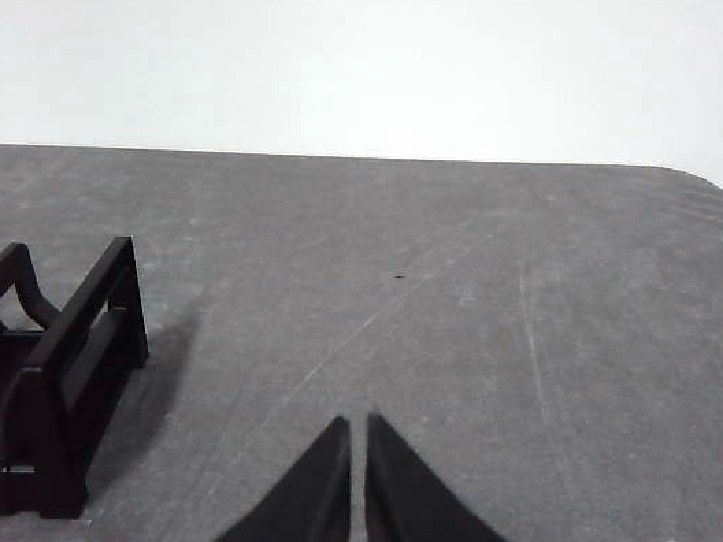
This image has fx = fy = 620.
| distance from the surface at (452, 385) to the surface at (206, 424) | 14 cm. |
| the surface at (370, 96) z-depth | 68 cm. |
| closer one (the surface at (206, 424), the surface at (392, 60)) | The surface at (206, 424). |
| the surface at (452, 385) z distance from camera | 36 cm. |
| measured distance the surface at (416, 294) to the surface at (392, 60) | 33 cm. |
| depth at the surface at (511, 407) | 34 cm. |
